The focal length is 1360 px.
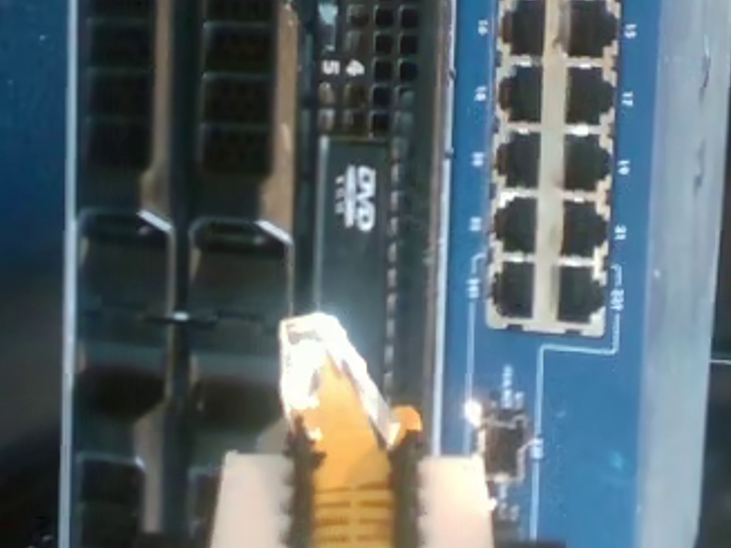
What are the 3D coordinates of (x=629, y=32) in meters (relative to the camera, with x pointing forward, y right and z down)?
(0.278, 0.054, -0.050)

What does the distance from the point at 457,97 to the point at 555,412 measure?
2.79 inches

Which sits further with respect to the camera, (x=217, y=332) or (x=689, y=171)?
(x=689, y=171)

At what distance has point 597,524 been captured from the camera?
0.971ft

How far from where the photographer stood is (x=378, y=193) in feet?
0.944

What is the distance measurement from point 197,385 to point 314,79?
0.242 ft

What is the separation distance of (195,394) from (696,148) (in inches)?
6.25

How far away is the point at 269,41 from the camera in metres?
0.286

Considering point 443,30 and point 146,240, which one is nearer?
point 443,30

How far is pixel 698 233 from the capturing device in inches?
15.84

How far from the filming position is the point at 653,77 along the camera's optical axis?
0.911 feet

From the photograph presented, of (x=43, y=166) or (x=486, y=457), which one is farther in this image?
(x=43, y=166)

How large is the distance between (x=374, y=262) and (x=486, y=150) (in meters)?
0.034

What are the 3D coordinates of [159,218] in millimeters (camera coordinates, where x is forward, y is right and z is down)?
(299, -45, -12)

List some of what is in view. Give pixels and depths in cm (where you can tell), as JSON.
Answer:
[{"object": "blue switch", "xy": [586, 104], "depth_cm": 28.3}, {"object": "cable", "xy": [345, 497]}]

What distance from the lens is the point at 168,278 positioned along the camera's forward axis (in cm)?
30.4

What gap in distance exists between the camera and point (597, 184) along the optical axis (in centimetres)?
28.5

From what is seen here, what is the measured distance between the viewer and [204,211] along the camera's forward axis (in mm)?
295
